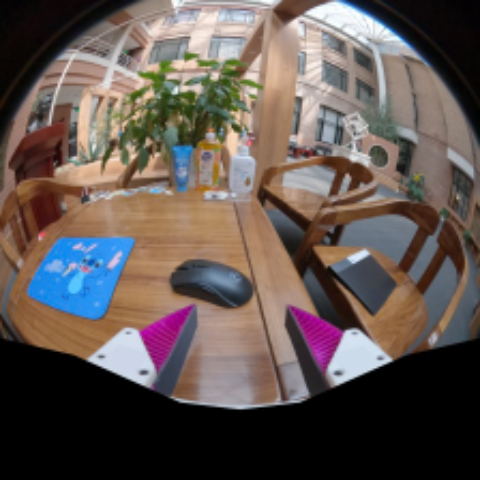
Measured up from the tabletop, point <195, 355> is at 0 millimeters.
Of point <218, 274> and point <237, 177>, point <237, 177> is higher.
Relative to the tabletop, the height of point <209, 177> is 52 millimeters.
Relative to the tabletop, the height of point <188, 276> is 29 millimeters.
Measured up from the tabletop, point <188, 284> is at 24 millimeters.
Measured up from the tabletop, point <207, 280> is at 31 millimeters.
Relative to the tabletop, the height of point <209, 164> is 97 millimeters.
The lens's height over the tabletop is 216 millimeters.
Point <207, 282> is 29 millimeters above the tabletop.
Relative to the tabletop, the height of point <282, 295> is 0 millimeters.
